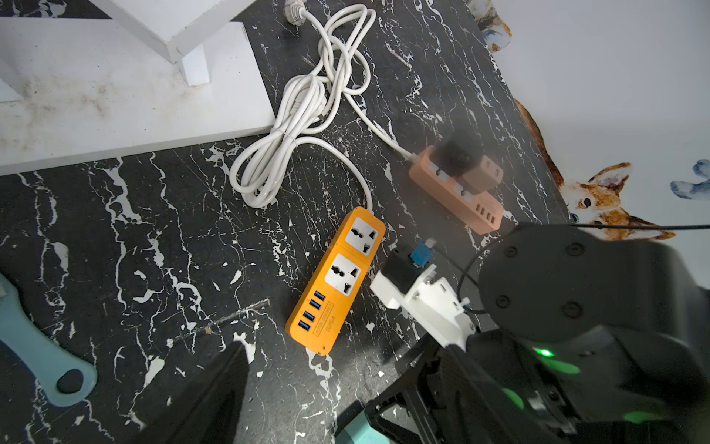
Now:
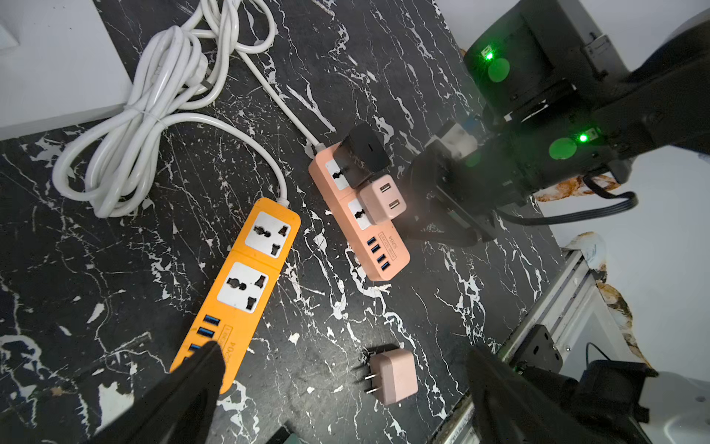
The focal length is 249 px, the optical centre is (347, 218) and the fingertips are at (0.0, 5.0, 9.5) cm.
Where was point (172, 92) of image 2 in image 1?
[304, 121]
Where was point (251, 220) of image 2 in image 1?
[350, 222]
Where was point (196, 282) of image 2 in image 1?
[302, 267]
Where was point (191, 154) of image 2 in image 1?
[304, 167]
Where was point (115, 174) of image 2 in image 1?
[262, 176]
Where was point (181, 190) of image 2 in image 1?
[296, 194]
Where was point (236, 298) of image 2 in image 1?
[337, 281]
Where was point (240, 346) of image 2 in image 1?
[338, 320]
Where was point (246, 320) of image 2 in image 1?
[344, 301]
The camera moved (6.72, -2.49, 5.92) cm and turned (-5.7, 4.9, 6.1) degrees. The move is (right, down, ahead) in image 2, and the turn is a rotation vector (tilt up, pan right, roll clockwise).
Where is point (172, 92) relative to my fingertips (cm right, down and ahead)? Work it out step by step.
Match in image 1: (304, 121)
Lens distortion: small
Corrected for the turn = (304, 121) rotated by (5.7, -4.9, -6.1) degrees = (267, 96)
Shift in x = 267 - 172 = 95 px
Pixels from centre = 267 - 347 = -80 px
Depth = (focal length * move right - pixels from centre * move ahead) / shift = (249 * 6.72 - (-80) * 5.92) / 95 = (1673.28 - (-473.6)) / 95 = 2146.88 / 95 = 22.6 cm
Right of the camera ≈ -16.0 cm
Down from the camera ≈ -10.7 cm
From the fingertips = (right, down, depth) - fingertips = (-16.0, -10.7, 22.6) - (0.0, 5.0, 9.5) = (-16.0, -15.7, 13.1) cm
Between the fingers? no
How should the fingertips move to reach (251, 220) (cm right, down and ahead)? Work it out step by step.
Match in image 1: (350, 222)
Lens distortion: small
Corrected for the turn = (350, 222) rotated by (5.7, -4.9, -6.1) degrees = (328, 198)
Shift in x = 328 - 251 = 77 px
Pixels from centre = 328 - 347 = -19 px
Depth = (focal length * move right - pixels from centre * move ahead) / shift = (249 * 6.72 - (-19) * 5.92) / 77 = (1673.28 - (-112.48)) / 77 = 1785.76 / 77 = 23.2 cm
Right of the camera = (x - centre x) * depth / focal length = (251 - 347) * 23.2 / 249 = -8.9 cm
Down from the camera = (y - centre y) * depth / focal length = (220 - 218) * 23.2 / 249 = 0.2 cm
From the fingertips = (right, down, depth) - fingertips = (-8.9, 0.2, 23.2) - (0.0, 5.0, 9.5) = (-8.9, -4.8, 13.7) cm
Between the fingers? no
